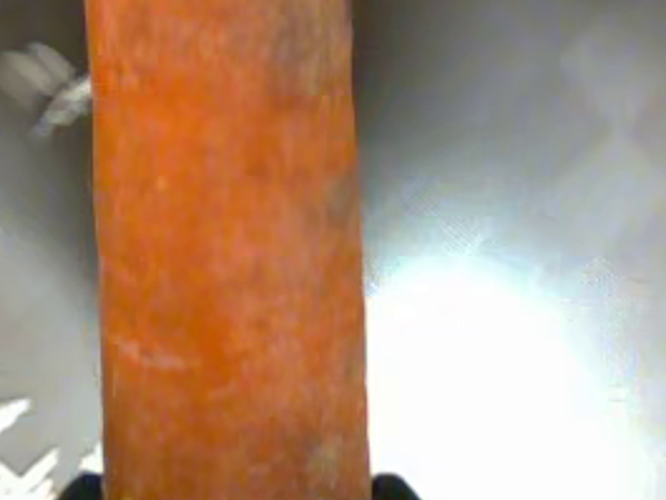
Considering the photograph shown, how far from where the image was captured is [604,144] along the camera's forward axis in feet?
0.342

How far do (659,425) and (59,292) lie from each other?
0.090 metres

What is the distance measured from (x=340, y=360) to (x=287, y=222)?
15mm

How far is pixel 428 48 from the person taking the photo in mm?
97

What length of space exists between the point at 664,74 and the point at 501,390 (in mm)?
49

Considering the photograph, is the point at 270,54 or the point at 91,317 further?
the point at 91,317

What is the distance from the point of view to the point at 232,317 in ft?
0.241

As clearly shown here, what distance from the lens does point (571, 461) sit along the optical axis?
0.425ft

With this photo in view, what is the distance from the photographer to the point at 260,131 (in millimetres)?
73

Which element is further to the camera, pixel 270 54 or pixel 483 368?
pixel 483 368

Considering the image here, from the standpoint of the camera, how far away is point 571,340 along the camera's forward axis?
11.8 cm

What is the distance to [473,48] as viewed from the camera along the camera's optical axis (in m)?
0.097

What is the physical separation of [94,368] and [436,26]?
0.067 meters

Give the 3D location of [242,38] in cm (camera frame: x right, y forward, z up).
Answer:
(-0.8, 7.2, 1.9)

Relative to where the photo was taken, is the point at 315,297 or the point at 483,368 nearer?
the point at 315,297

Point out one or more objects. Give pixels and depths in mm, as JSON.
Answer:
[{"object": "orange carrot", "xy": [227, 204], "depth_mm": 73}]

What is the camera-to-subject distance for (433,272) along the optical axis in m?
0.112

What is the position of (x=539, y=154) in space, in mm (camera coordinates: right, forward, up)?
(25, 104, 12)
